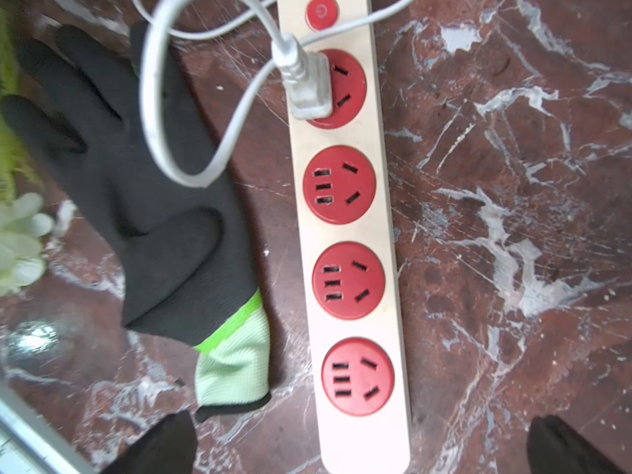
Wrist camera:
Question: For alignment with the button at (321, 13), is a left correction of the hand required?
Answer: Yes.

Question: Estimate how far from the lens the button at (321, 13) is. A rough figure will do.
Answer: Roughly 177 mm.

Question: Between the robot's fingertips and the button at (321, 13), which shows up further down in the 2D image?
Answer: The robot's fingertips.

